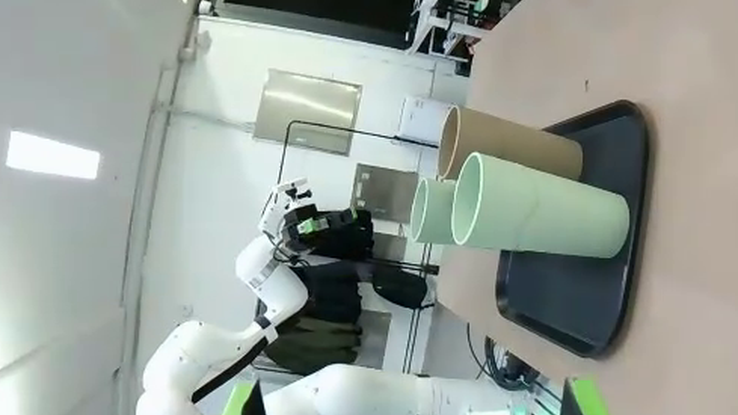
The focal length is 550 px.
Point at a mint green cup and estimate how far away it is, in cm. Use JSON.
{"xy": [512, 207], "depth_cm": 46.6}
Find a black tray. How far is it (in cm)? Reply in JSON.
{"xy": [572, 299], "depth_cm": 59.2}
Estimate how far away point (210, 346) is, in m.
1.048
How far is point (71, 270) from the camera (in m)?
2.957
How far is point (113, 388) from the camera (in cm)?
395.1
